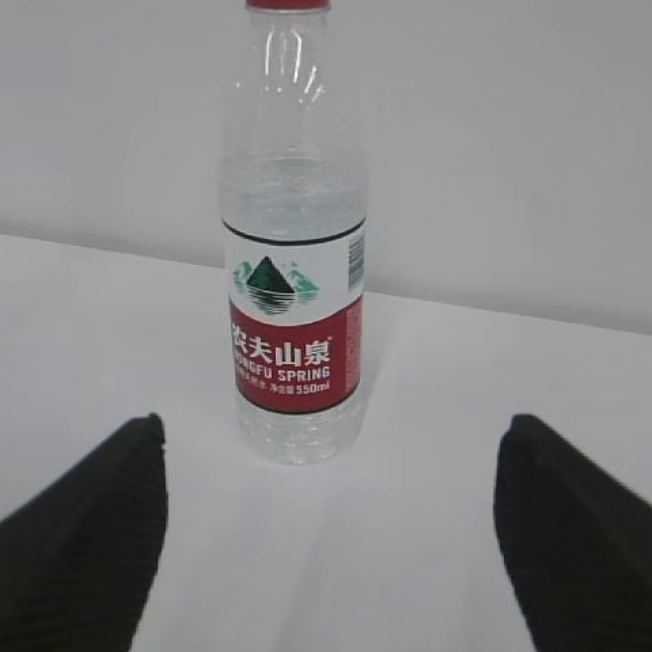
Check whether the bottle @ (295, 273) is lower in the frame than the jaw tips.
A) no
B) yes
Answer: A)
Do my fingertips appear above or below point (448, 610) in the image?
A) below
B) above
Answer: B)
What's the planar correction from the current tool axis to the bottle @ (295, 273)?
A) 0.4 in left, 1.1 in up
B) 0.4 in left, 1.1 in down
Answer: B)
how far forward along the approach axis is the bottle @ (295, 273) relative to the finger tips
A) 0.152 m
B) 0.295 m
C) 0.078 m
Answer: A)
